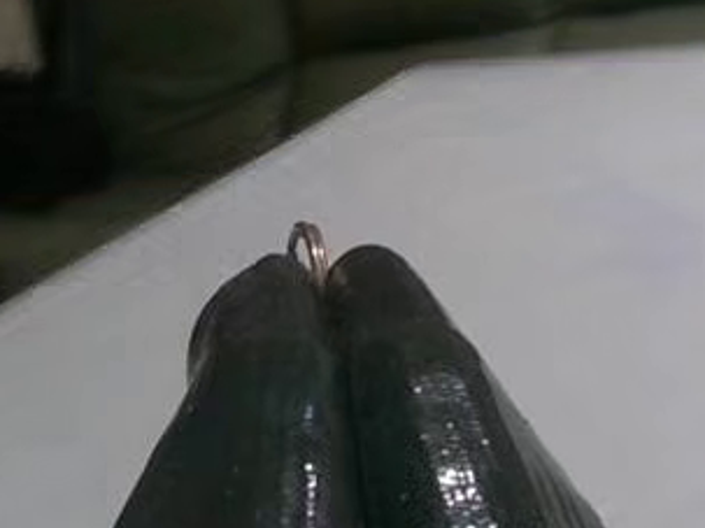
The camera is separated from the surface at (168, 461) by 6.5 centimeters.
The z-distance from the camera to the surface at (375, 464) is 6.5 centimeters.
The surface at (578, 519) has a depth from the camera of 6.6 centimeters.
